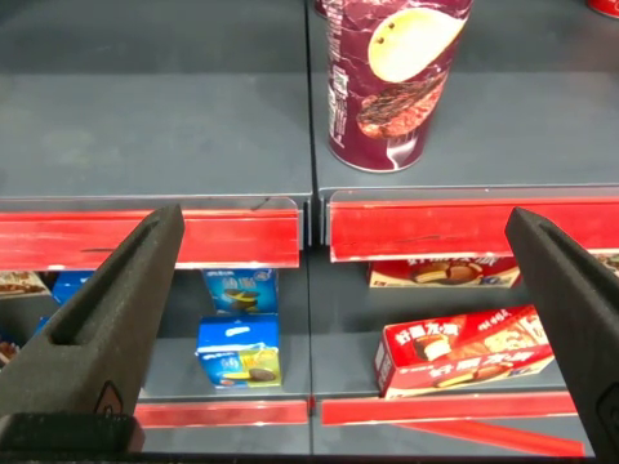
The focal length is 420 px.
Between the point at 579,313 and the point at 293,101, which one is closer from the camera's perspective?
the point at 579,313

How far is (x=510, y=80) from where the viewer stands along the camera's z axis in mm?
330

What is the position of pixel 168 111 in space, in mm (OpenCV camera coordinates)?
(-113, -96, 336)

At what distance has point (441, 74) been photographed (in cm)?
22.3

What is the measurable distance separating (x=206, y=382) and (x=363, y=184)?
43.4 cm

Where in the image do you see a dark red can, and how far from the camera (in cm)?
(393, 77), 21.8 cm

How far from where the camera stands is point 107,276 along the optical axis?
0.09 meters

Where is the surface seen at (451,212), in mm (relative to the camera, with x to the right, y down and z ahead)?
(87, -12, 256)

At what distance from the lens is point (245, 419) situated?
59.3cm

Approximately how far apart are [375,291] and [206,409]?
303 mm

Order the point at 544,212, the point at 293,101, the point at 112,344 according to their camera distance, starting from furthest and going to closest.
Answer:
the point at 293,101
the point at 544,212
the point at 112,344

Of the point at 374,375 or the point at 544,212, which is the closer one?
the point at 544,212

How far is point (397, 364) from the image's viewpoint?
498mm

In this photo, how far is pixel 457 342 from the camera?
509 mm

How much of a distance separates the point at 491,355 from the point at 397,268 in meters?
0.19

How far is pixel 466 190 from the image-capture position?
261 millimetres

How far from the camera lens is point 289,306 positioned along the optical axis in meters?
0.66

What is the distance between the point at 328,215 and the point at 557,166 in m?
0.16
